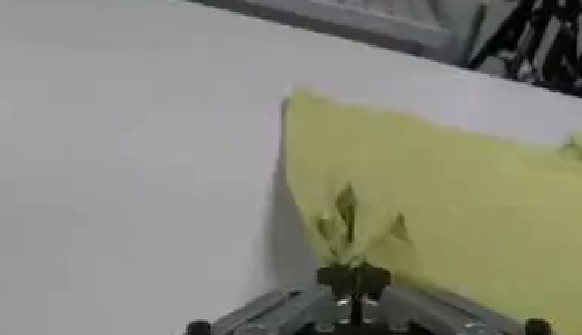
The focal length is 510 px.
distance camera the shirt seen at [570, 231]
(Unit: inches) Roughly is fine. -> ~14in
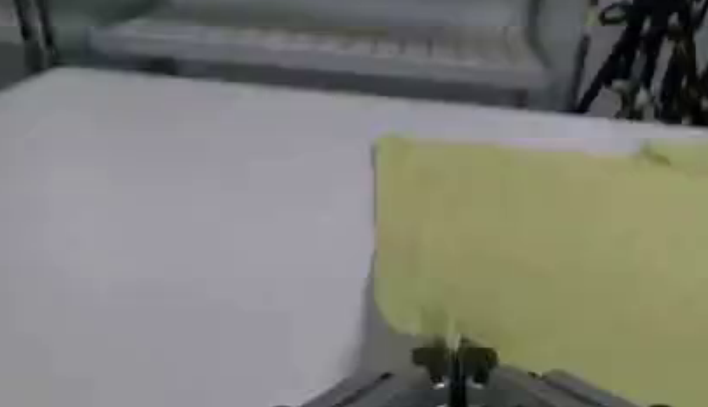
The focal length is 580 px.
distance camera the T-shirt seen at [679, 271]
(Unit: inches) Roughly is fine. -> ~15in
